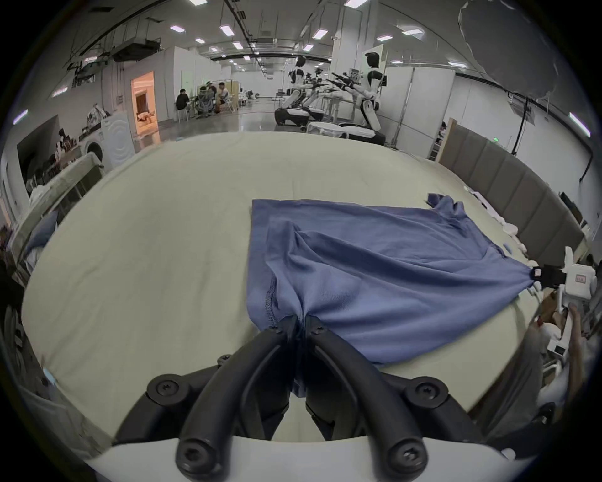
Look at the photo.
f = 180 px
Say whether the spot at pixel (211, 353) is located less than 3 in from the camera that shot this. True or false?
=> False.
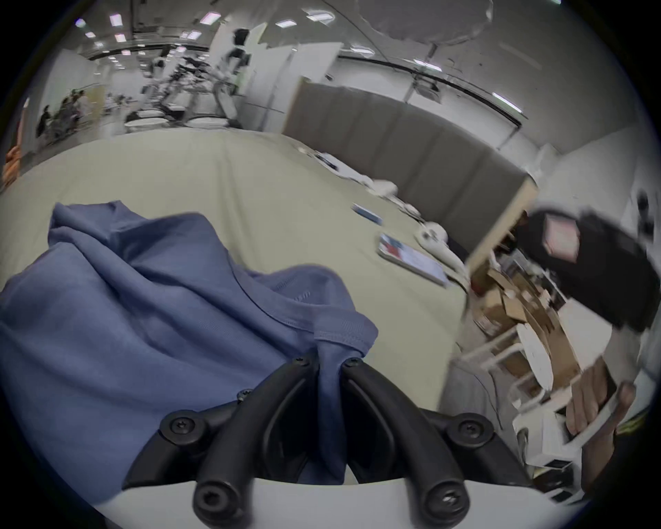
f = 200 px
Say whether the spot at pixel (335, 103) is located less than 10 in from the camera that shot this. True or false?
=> False.
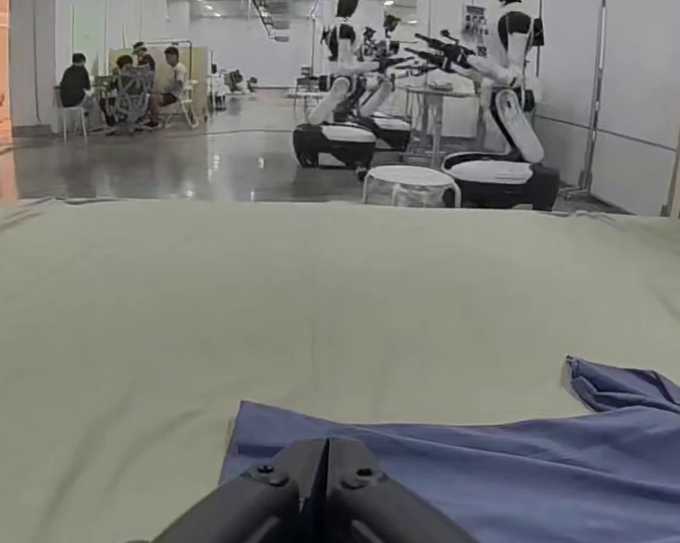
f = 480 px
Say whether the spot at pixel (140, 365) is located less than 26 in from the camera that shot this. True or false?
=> True.
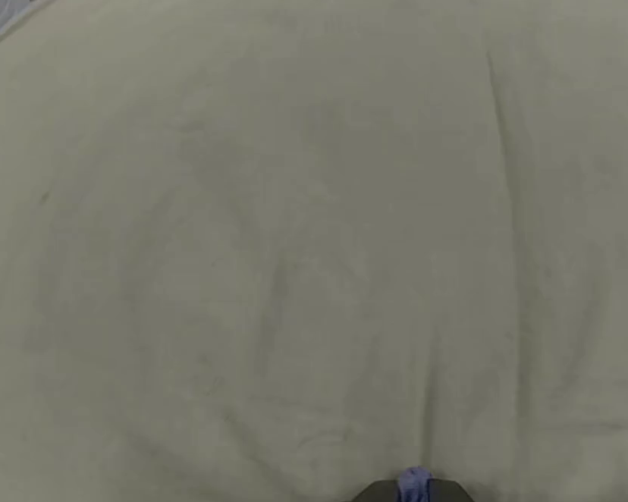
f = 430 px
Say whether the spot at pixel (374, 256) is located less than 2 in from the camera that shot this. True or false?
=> False.
